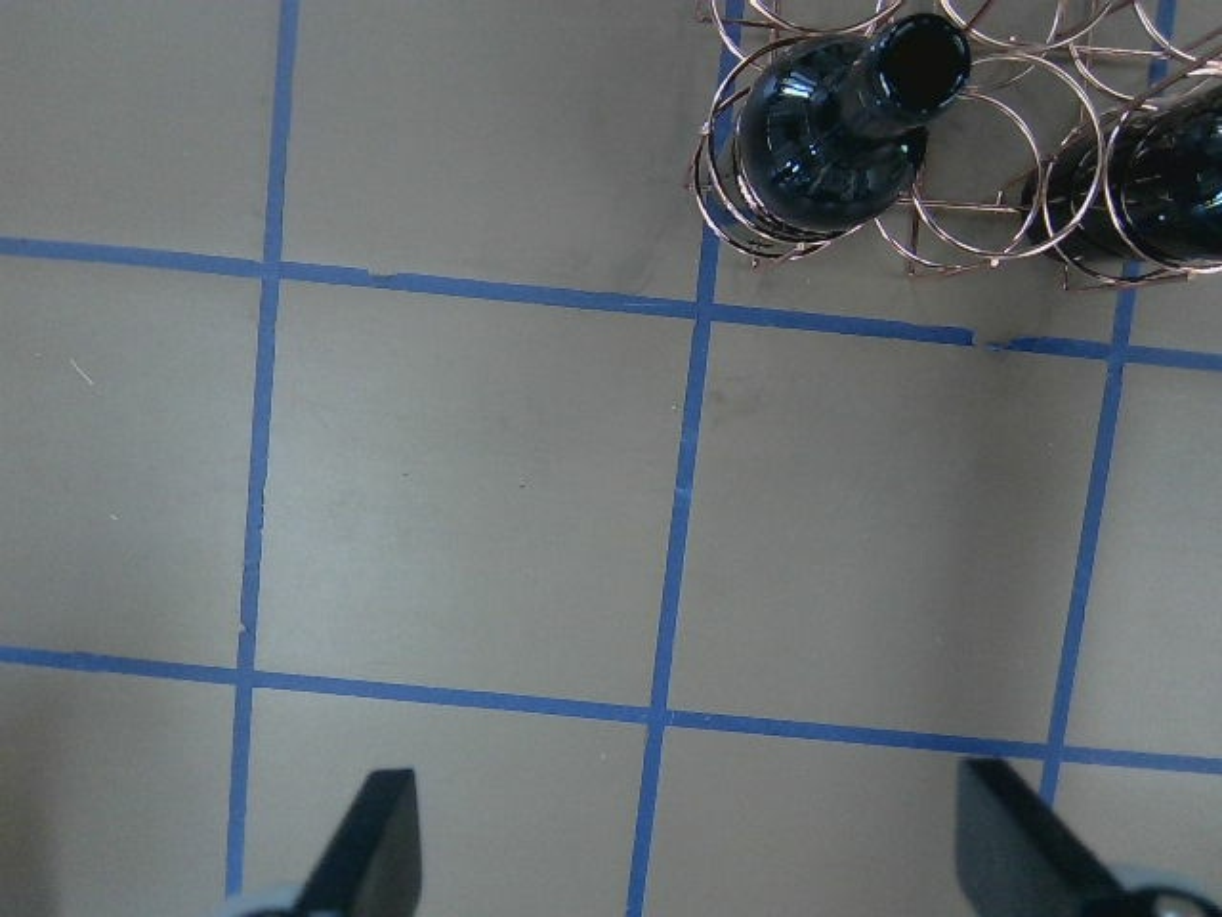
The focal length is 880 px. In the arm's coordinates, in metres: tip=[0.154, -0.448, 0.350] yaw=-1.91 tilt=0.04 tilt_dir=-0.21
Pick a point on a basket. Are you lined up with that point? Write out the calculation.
Basket: pixel (974, 184)
Where the gripper would land: (642, 527)
Gap right in the picture ≈ 0.188 m
Gap up in the picture ≈ 0.191 m
Picture right, in the arm's axes = (cos(yaw), sin(yaw)) = (cos(-1.91), sin(-1.91)) = (-0.333, -0.943)
Picture up, in the arm's axes = (-sin(yaw), cos(yaw)) = (0.943, -0.333)
Move = gap right × picture right + gap up × picture up = 0.188 × (-0.333, -0.943) + 0.191 × (0.943, -0.333) = (0.118, -0.241) m
New position = tip + move = (0.154, -0.448) + (0.118, -0.241) = (0.272, -0.689) m
Length of the move = √(0.118² + (-0.241)²) = 0.268 m
Lined up (within 0.02 m)? 0.268 ≥ 0.02, so no
